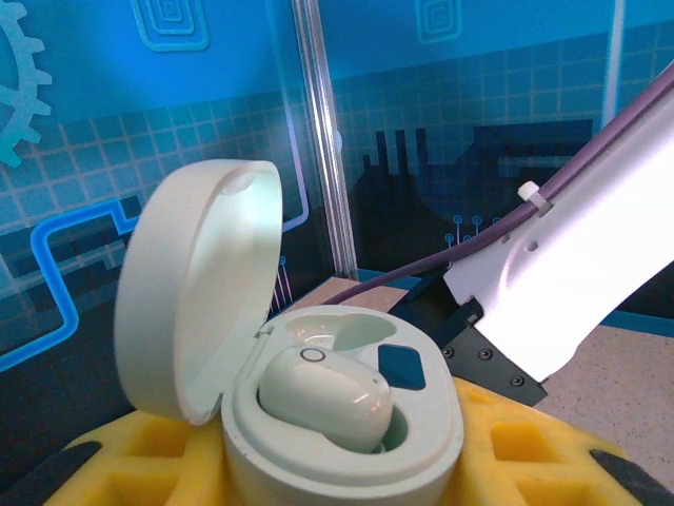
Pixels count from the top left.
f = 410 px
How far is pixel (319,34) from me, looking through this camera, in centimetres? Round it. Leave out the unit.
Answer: 78
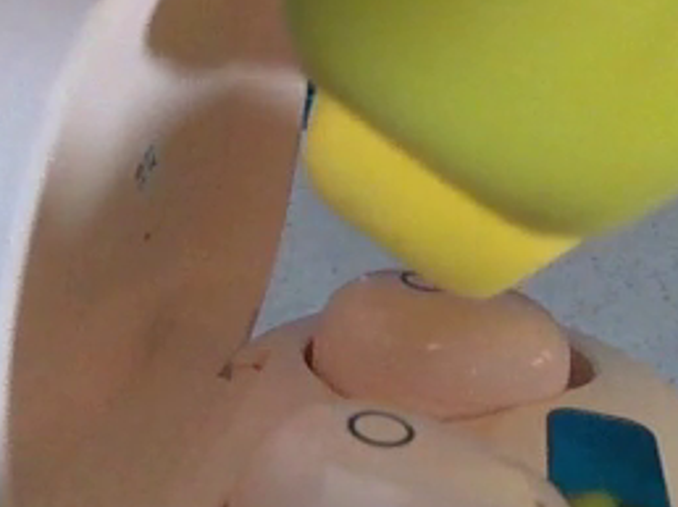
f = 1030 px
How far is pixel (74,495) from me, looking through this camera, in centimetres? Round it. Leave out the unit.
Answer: 7
